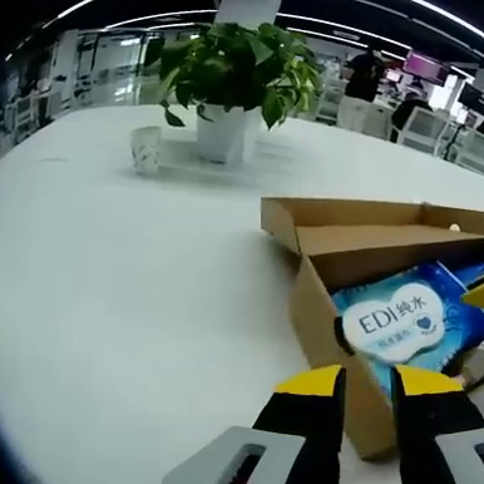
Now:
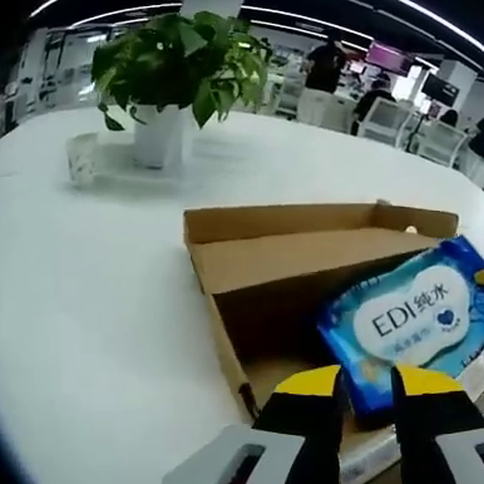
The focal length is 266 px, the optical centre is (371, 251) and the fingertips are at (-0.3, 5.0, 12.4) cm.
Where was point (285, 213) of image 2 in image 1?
[352, 206]
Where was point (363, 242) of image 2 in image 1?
[413, 235]
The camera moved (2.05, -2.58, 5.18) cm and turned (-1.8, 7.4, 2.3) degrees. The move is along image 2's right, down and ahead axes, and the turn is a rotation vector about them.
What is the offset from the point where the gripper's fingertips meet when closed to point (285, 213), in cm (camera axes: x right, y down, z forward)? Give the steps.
Match in image 1: (352, 206)
Lens distortion: too large to triangulate
Estimated depth ~ 32.9 cm
Right of the camera ~ -11.1 cm
Down from the camera ~ -4.8 cm
Offset = (right, down, depth) - fingertips = (-11.1, -4.8, 32.9) - (-0.3, 5.0, 12.4) = (-10.8, -9.8, 20.5) cm
Is that point where the fingertips would close? no
